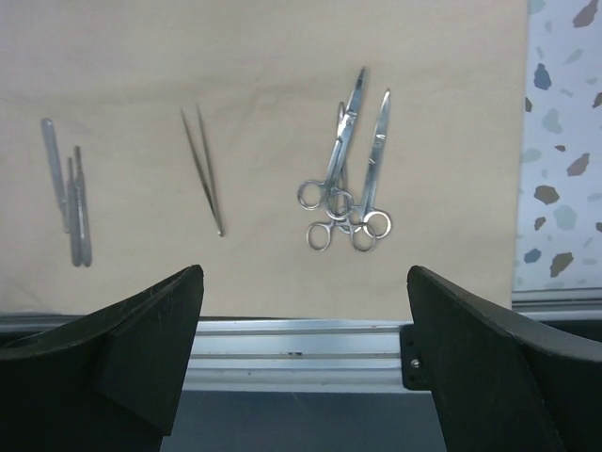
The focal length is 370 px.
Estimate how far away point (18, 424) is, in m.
0.058
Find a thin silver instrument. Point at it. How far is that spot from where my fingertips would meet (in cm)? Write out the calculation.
Where the fingertips would meet: pixel (305, 276), depth ≈ 14.9 cm
Thin silver instrument: pixel (47, 124), depth ≈ 39.4 cm
Ahead = object depth - fingertip depth = 39.4 - 14.9 = 24.5 cm
Right of the fingertips ≈ -28.0 cm
Down from the fingertips ≈ -13.3 cm
Straight-line distance = √(ahead² + right² + down²) = √(24.5² + (-28.0)² + (-13.3)²) = 39.5 cm
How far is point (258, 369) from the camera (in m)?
0.417
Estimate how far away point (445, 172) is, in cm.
33.4
